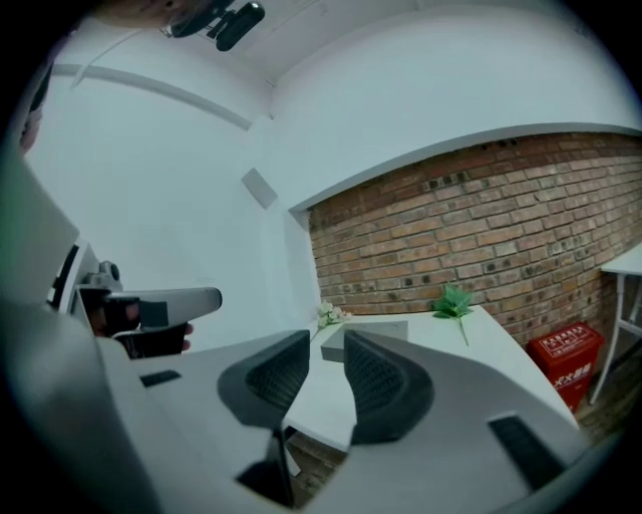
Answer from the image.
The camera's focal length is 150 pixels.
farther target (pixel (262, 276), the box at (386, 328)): pixel (262, 276)
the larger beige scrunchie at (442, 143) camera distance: not in frame
